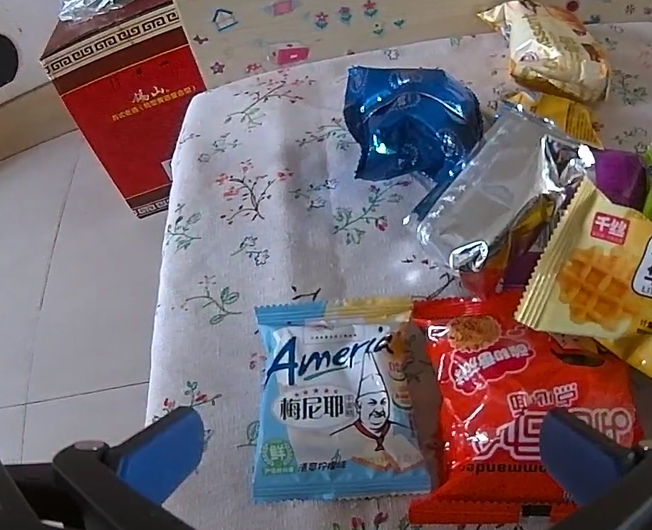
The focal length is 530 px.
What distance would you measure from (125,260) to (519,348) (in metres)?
0.634

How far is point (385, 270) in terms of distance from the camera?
26.2 centimetres

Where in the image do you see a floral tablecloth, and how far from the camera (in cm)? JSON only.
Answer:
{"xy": [266, 166], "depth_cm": 33.0}

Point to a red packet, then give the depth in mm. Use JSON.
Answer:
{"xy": [523, 401], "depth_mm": 176}

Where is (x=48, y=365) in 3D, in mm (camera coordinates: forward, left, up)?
(635, 375, -130)

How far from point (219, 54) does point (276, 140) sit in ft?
0.353

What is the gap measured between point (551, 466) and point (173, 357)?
0.195 metres

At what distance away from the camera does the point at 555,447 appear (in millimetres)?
118

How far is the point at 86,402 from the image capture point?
59.1 centimetres

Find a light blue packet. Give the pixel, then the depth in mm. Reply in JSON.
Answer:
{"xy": [341, 415], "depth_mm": 207}

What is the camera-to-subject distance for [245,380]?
241 millimetres

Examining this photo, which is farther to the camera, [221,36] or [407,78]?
[221,36]

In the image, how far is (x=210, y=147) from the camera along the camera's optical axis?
1.184ft

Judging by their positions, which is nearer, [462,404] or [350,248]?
[462,404]

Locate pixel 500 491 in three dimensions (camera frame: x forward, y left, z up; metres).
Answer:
(0.165, -0.060, -0.079)

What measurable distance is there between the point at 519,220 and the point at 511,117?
5.8 cm

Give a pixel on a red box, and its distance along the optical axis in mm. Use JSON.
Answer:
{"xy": [124, 87], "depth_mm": 577}

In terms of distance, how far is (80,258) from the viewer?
2.413 ft

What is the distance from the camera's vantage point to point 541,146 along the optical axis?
0.207 meters

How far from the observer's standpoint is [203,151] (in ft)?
1.176

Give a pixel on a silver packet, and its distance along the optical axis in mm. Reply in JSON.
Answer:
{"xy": [494, 194], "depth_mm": 215}
